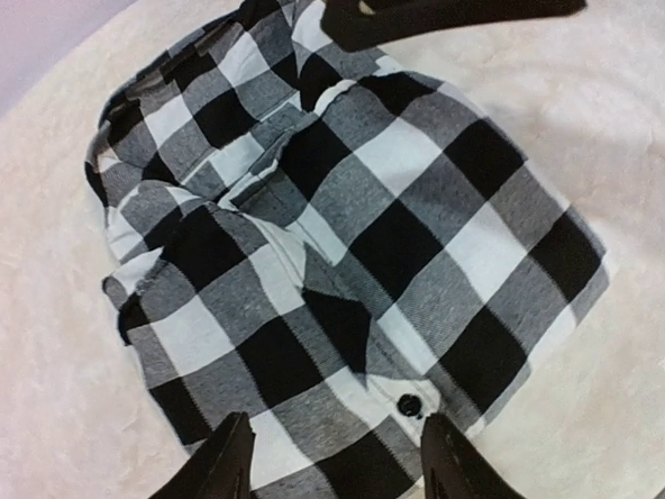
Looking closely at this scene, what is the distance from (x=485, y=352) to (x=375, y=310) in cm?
6.2

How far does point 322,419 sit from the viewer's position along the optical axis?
7.02 inches

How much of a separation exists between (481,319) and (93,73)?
1.458ft

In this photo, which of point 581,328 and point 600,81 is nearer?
point 581,328

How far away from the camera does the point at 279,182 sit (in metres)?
0.23

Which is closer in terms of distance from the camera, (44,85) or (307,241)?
(307,241)

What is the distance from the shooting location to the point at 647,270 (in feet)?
0.67

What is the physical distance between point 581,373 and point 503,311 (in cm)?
8.2

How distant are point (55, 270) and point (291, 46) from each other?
28.2 cm

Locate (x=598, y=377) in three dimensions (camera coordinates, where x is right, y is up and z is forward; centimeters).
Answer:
(16.9, -8.3, 19.4)

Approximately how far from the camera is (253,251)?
199 mm

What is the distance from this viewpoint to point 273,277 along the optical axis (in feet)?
0.64

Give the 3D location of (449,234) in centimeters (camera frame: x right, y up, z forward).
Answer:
(6.2, 0.8, 19.6)

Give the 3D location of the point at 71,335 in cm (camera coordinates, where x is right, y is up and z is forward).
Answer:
(-21.3, -7.2, 25.8)

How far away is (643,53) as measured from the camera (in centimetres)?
24.9

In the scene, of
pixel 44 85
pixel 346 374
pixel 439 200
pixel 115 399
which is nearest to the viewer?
pixel 346 374

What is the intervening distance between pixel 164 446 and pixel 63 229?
0.683 ft

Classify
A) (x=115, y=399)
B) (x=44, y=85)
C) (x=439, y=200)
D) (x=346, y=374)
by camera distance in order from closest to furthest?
(x=346, y=374) < (x=439, y=200) < (x=115, y=399) < (x=44, y=85)

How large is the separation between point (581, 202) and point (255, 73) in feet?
0.87

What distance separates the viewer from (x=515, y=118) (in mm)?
250

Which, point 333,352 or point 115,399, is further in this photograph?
point 115,399

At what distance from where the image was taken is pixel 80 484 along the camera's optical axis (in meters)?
0.22

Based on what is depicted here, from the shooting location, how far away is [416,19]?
0.09 m
